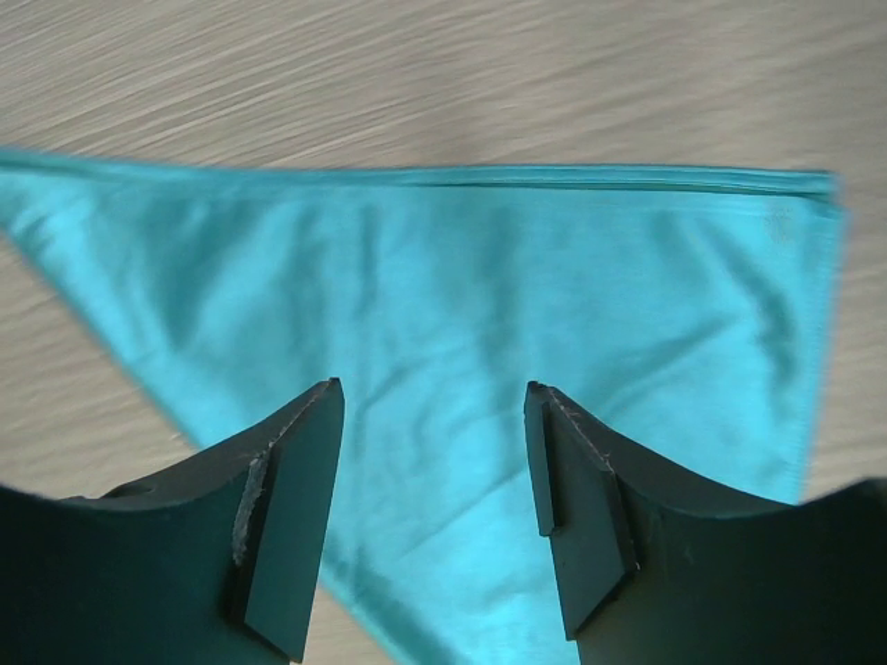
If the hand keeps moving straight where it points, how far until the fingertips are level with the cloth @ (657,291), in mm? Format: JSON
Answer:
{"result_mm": 100}
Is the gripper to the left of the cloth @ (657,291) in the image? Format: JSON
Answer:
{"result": true}
